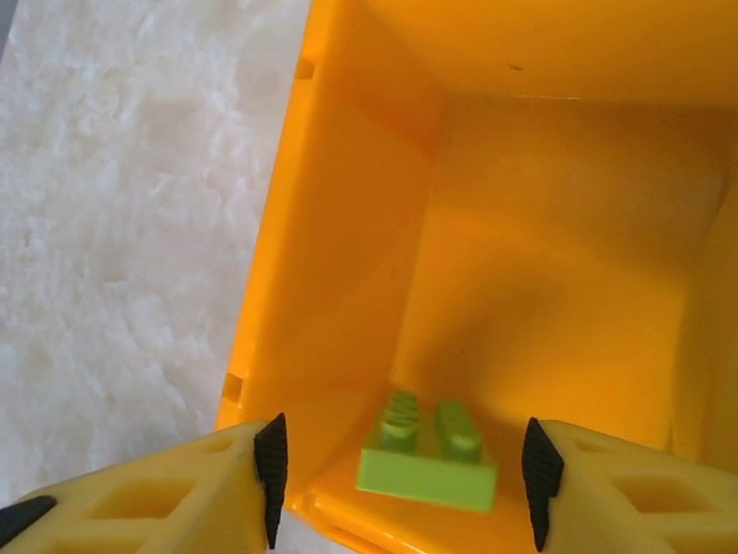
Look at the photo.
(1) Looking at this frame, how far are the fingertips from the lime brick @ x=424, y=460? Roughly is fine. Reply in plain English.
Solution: Right now, the lime brick @ x=424, y=460 is 2 centimetres from the gripper tips.
